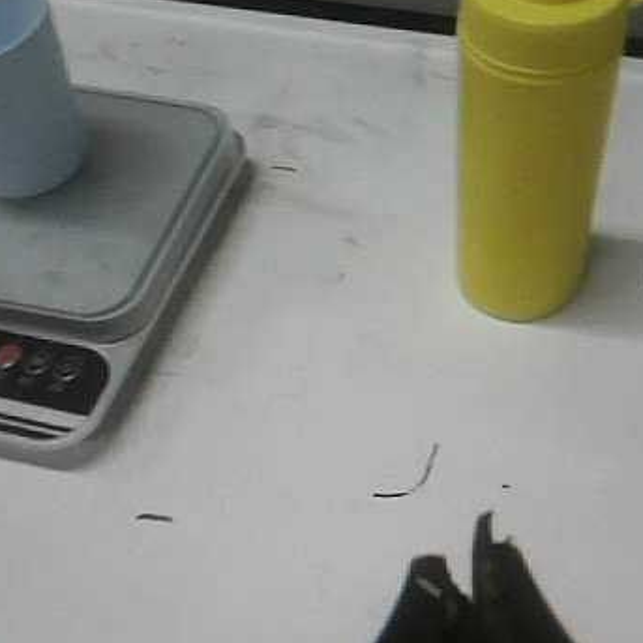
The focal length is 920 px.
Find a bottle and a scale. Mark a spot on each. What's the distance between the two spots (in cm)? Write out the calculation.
Bottle: pixel (542, 19), depth ≈ 31.6 cm
Scale: pixel (14, 317), depth ≈ 41.6 cm
Offset in the image plane ≈ 24.6 cm
Depth offset = 41.6 − 31.6 = 10.0 cm
Total distance = √(offset in the image plane² + depth offset²) = √(24.6² + 10.0²) = 26.6 cm
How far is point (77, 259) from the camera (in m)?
0.42
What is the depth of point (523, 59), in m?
0.33
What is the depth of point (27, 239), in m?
0.43
